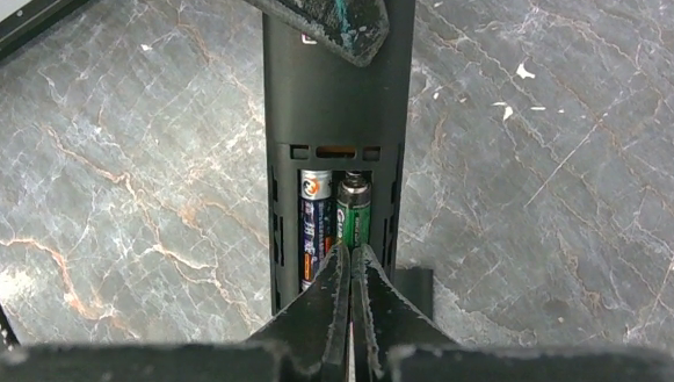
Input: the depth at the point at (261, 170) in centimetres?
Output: about 30.3 cm
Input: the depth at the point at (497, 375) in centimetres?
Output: about 3.3 cm
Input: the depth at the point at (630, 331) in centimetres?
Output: about 27.5 cm
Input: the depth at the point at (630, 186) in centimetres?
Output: about 27.7 cm
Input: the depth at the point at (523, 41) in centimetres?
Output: about 28.6 cm
